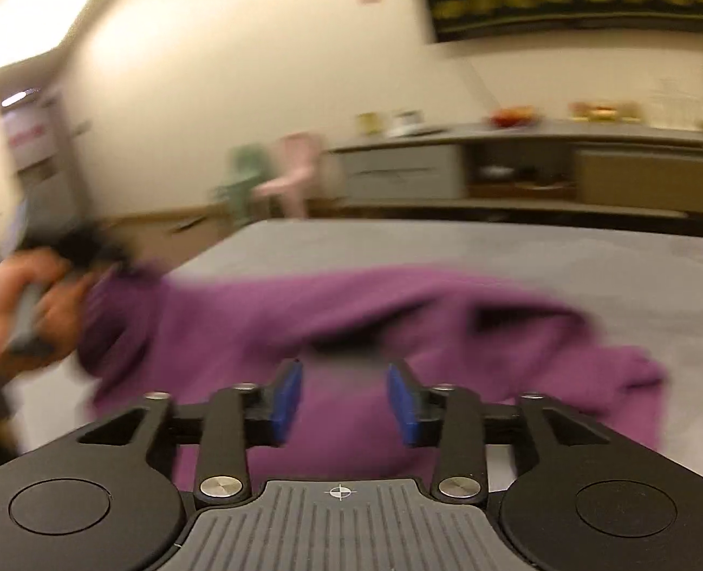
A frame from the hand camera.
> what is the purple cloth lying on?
it's lying on the grey table.
> Camera-to-grey tabletop at column 661, row 284 range?
0.29 meters.
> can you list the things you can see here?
a purple cloth, a grey table, a gripper with blue-tipped fingers, a hand holding a dark device, a green chair, a pink chair, a long cabinet with items on top and a dark screen-like panel on the wall.
> Any idea how far the grey tabletop at column 661, row 284 is from the spot at pixel column 418, row 181?
1.45 meters.
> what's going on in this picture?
a blurry wrist-camera view shows a gripper over a grey table with a crumpled purple cloth, in a room with chairs and a long cabinet at the back.
